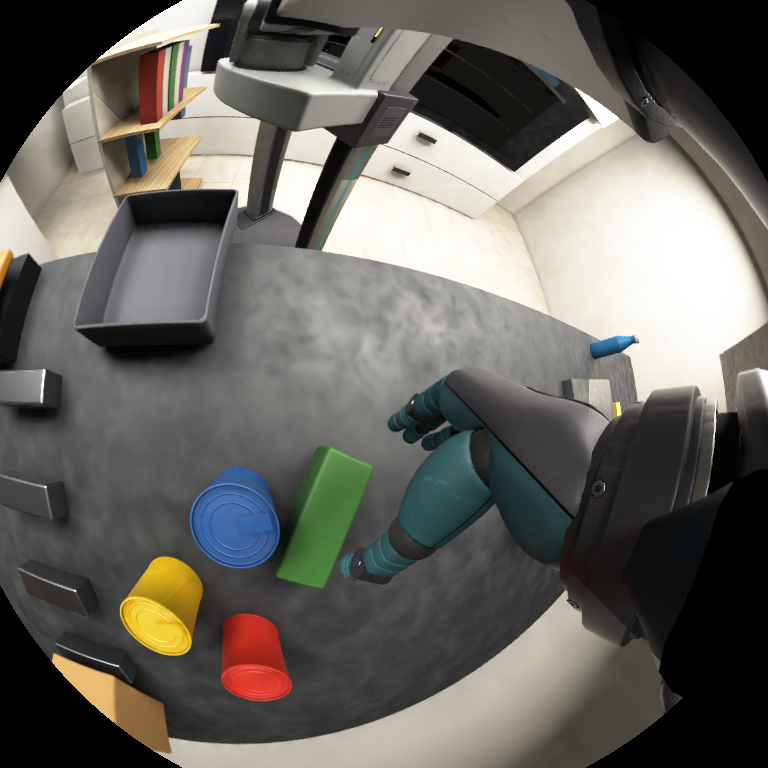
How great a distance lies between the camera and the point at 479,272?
1.967 meters

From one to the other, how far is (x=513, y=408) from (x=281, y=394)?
0.241 metres

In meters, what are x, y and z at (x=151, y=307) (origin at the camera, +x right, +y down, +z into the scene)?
(-0.259, -0.085, 0.200)

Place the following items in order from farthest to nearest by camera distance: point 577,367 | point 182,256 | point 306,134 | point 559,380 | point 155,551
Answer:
1. point 306,134
2. point 577,367
3. point 559,380
4. point 182,256
5. point 155,551

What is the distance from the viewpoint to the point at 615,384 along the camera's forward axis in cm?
87.6

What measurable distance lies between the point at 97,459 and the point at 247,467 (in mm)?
186

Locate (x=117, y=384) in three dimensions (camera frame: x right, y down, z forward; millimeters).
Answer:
(-283, 1, 174)

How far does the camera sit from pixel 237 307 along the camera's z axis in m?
0.254

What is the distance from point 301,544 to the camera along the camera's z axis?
195 millimetres

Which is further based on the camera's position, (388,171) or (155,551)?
(388,171)

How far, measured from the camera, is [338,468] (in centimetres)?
22.6

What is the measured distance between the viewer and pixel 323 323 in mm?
299

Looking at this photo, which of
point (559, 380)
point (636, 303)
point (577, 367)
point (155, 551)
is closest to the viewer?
point (155, 551)

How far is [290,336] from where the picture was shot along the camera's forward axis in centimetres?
27.8

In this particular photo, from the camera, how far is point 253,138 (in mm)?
1047

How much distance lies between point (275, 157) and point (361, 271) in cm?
82.4

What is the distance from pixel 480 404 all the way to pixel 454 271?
6.519 feet

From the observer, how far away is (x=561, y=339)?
602mm

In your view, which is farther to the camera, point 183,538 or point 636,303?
point 636,303

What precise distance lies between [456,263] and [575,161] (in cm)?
226.2

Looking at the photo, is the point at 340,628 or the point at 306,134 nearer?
the point at 340,628

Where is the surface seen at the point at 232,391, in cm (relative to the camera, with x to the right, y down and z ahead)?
(-15.6, 0.8, 23.8)

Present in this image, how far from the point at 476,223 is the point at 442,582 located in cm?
280.3
